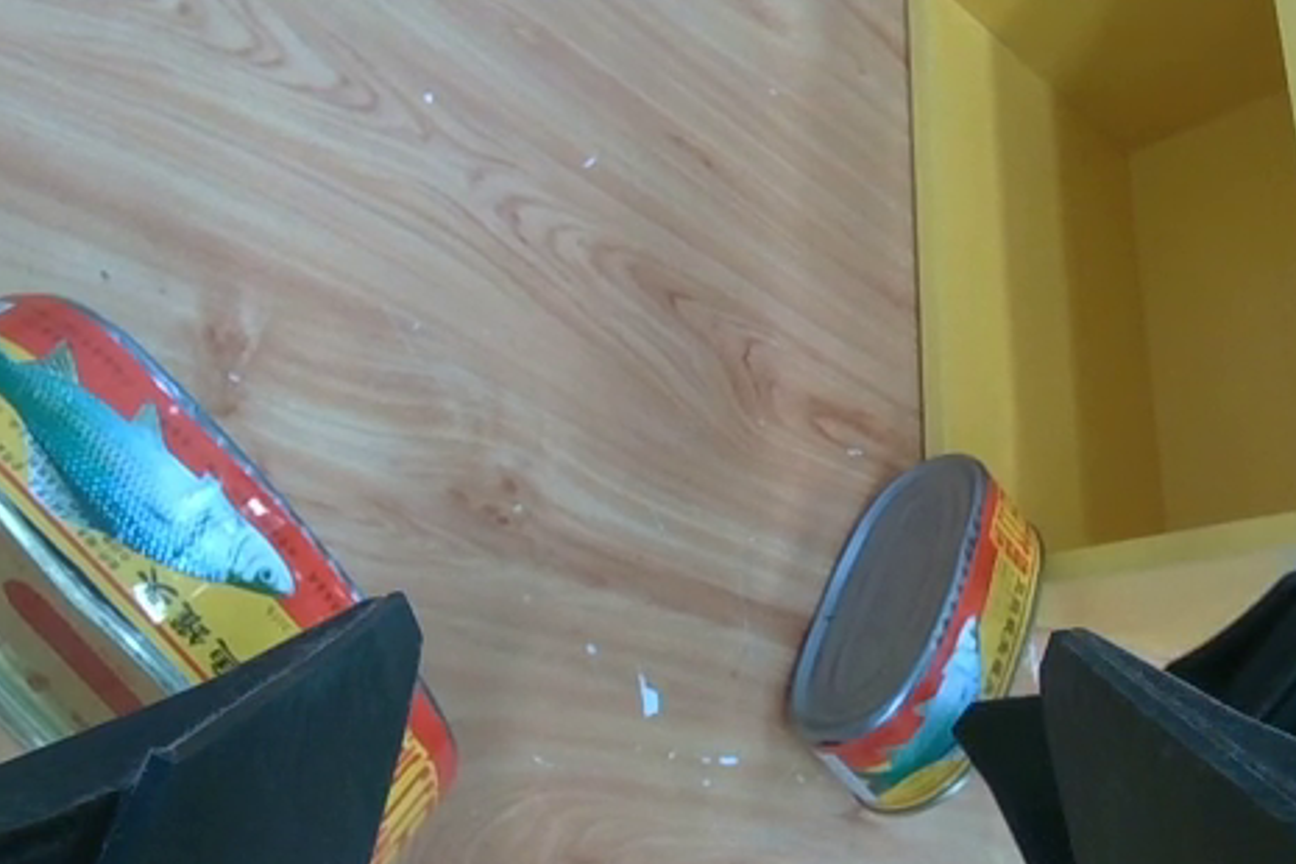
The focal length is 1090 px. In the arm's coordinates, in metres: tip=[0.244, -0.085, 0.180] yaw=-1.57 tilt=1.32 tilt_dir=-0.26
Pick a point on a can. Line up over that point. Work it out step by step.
Can: at (29, 486)
Where the gripper would land: (235, 737)
Error right in the image ≈ -0.067 m
Error up in the image ≈ 0.031 m
Image right, in the arm's axes = (cos(yaw), sin(yaw)) = (cos(-1.57), sin(-1.57)) = (0.001, -1.000)
Image up, in the arm's axes = (-sin(yaw), cos(yaw)) = (1.000, 0.001)
Move = error right × image right + error up × image up = -0.067 × (0.001, -1.000) + 0.031 × (1.000, 0.001) = (0.031, 0.067) m
Goal = tip + move = (0.244, -0.085) + (0.031, 0.067) = (0.275, -0.018) m
Length of the move = √(0.031² + 0.067²) = 0.074 m
Lined up to begin with (within 0.02 m)? 0.074 ≥ 0.02, so no
